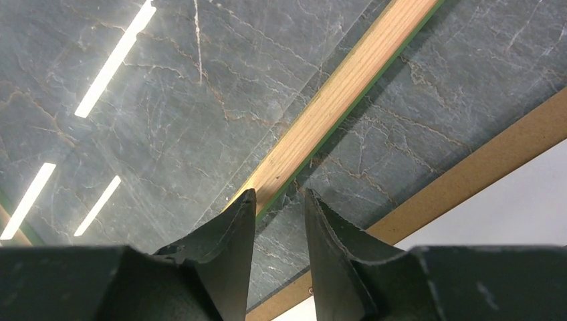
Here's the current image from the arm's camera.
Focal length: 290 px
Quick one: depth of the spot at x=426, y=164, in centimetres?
14.9 cm
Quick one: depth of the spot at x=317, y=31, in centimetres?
16.4 cm
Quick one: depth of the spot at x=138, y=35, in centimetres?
19.9 cm
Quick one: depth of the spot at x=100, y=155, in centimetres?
21.1 cm
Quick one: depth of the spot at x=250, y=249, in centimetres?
11.9 cm
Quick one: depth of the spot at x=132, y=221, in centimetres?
20.4 cm
